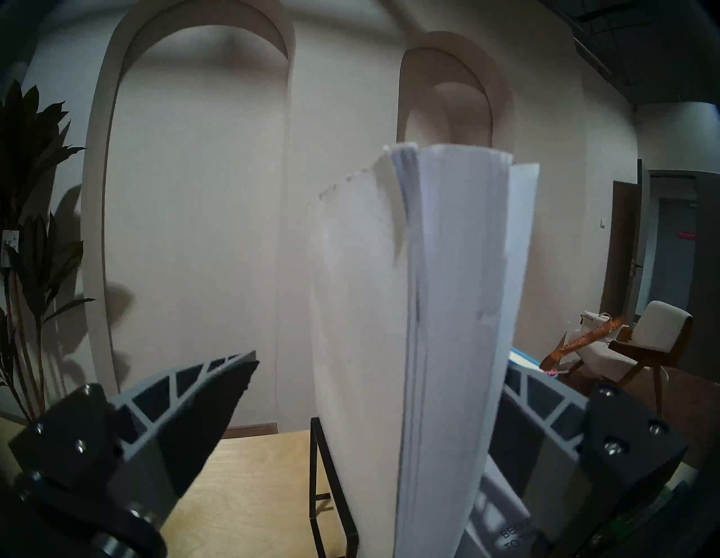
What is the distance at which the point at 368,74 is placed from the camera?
1144 mm

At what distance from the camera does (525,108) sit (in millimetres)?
1488

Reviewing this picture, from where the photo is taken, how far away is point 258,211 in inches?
49.46

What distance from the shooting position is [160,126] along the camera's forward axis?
1057 mm

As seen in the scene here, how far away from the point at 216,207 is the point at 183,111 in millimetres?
455

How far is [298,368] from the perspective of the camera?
1.257 m

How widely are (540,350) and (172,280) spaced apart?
2359 mm

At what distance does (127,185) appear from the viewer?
3.451ft

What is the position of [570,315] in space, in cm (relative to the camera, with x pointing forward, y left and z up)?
(193.4, -169.8, -30.1)

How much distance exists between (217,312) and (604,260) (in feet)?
11.424

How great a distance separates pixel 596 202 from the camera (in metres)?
2.258

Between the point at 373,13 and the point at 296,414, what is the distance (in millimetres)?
1965

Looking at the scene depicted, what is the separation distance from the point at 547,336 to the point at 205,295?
7.348 feet

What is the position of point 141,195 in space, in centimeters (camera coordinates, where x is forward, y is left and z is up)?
(107.9, 93.0, 35.7)

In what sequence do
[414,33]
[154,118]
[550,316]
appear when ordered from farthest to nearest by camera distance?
1. [550,316]
2. [414,33]
3. [154,118]

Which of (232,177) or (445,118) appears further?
(445,118)

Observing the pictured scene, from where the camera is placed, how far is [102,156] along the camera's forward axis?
0.962 m

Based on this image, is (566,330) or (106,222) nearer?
(106,222)

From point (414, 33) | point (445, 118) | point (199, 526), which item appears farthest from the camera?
point (445, 118)

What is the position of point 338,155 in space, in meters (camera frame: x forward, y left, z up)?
(1.162, 0.063, 0.529)

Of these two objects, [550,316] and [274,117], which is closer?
[274,117]

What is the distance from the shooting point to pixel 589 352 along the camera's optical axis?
5.355ft

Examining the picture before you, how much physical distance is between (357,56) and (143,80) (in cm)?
97.6
